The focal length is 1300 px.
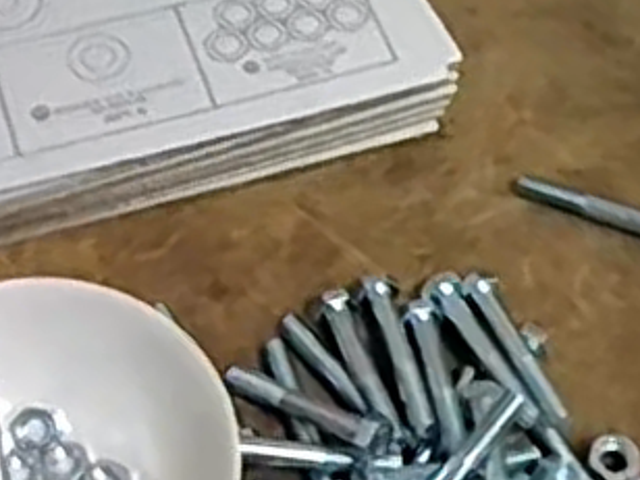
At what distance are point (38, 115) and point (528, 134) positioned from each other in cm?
21.2

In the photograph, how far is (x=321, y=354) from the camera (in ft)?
1.60

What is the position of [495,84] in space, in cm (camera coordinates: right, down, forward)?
(7.9, -7.0, 59.3)

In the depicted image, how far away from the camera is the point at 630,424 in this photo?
49.2 cm

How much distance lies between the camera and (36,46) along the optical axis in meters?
0.54

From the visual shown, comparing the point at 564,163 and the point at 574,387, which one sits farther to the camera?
the point at 564,163

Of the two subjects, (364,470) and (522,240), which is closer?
(364,470)

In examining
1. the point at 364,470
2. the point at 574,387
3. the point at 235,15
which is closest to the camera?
the point at 364,470

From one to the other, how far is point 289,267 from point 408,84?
0.09 m

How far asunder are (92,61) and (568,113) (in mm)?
211

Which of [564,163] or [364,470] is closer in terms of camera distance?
[364,470]

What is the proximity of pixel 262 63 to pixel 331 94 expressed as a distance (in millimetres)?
32

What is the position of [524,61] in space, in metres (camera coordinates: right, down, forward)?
(0.093, -0.082, 0.601)

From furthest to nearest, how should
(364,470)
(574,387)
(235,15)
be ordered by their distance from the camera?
1. (235,15)
2. (574,387)
3. (364,470)

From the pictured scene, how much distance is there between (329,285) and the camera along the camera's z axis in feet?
1.70

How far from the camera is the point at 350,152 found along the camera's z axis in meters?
0.56

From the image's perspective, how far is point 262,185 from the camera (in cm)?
54.4

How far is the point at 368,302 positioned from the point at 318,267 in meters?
0.03

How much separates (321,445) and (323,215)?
0.11m

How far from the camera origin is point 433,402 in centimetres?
47.1

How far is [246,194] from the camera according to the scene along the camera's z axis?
1.773ft

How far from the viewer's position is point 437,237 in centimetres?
53.8

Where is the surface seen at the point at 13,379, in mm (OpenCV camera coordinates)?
(-109, 49, 456)
